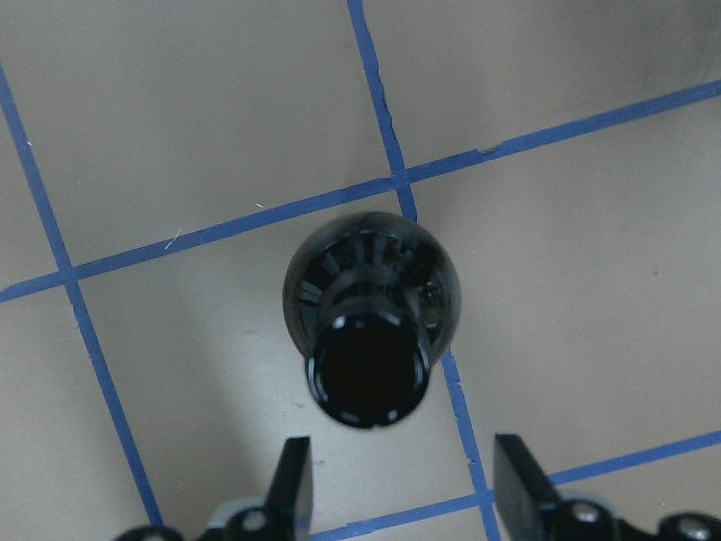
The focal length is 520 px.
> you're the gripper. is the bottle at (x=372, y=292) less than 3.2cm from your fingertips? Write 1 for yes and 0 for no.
0
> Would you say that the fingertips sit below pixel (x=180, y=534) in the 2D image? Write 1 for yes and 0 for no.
0
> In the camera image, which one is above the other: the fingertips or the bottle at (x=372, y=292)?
the bottle at (x=372, y=292)
